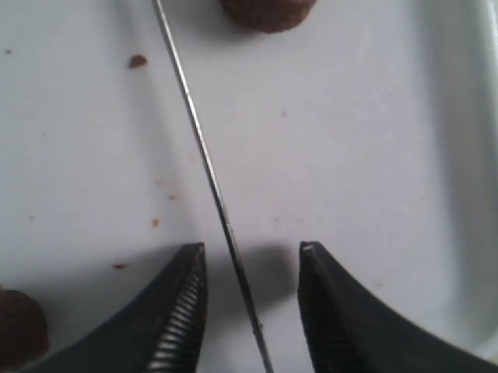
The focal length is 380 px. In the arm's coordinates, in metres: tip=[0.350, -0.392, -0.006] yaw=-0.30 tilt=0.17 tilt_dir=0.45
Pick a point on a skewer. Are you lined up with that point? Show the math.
Skewer: pixel (204, 155)
Where the gripper would land: (250, 263)
Error right in the picture: about -0.014 m
Error up in the picture: about 0.035 m
Picture right, in the arm's axes = (cos(yaw), sin(yaw)) = (cos(-0.30), sin(-0.30)) = (0.955, -0.296)
Picture up, in the arm's axes = (-sin(yaw), cos(yaw)) = (0.296, 0.955)
Move = error right * picture right + error up * picture up = -0.014 * (0.955, -0.296) + 0.035 * (0.296, 0.955) = (-0.003, 0.038) m
New position = tip + move = (0.350, -0.392) + (-0.003, 0.038) = (0.347, -0.354) m
Distance to move = sqrt((-0.003)^2 + 0.038^2) = 0.038 m
Lined up (within 0.02 m)? 0.038 >= 0.02, so no
